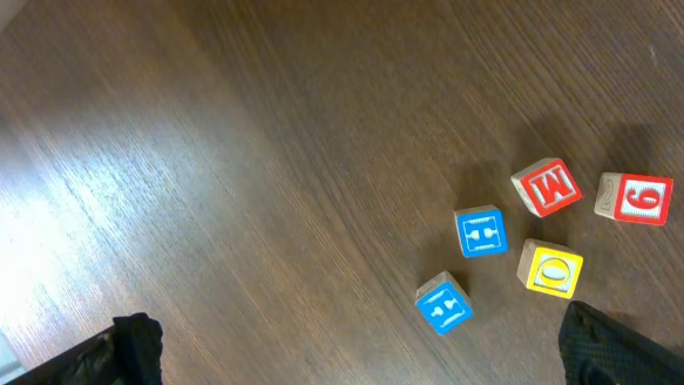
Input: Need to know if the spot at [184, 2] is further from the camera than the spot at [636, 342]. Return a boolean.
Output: True
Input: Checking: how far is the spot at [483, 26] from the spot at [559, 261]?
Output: 175 millimetres.
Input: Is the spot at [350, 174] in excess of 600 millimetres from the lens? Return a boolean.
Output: False
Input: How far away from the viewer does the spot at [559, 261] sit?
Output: 250 millimetres.
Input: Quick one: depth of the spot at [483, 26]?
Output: 278 millimetres.
